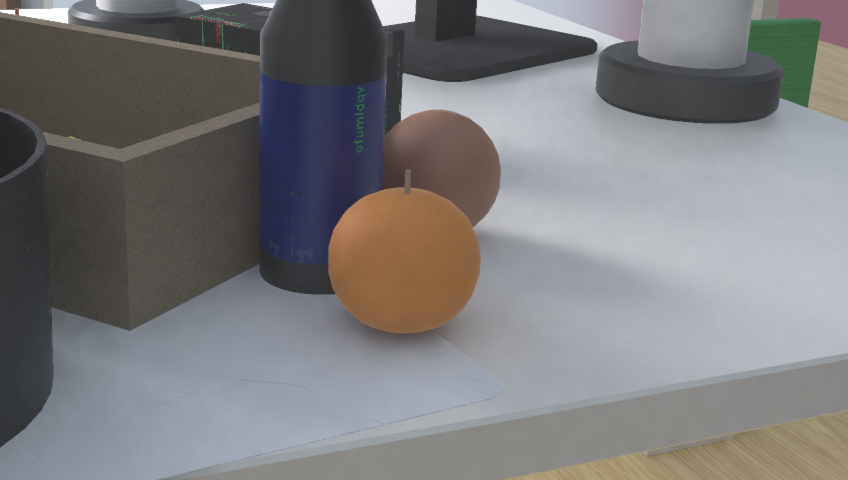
[request] The monitor at column 479, row 45 — depth?
[reply] Around 1.087 meters.
[request] Distance from the spot at column 31, row 374 to the spot at column 459, row 407?
[reply] Around 0.159 meters.
[request] Work out how far the spot at column 313, row 361 is from the spot at column 118, row 195.
[reply] Around 0.105 meters.
[request] Estimate depth: the spot at column 152, row 405.
[reply] Around 0.467 meters.
[request] Depth to the spot at column 118, row 195, please.
[reply] Around 0.508 meters.
[request] If I drew a straight line from the monitor at column 479, row 45 to the ball at column 444, row 160, how long would it be?
[reply] Around 0.492 meters.
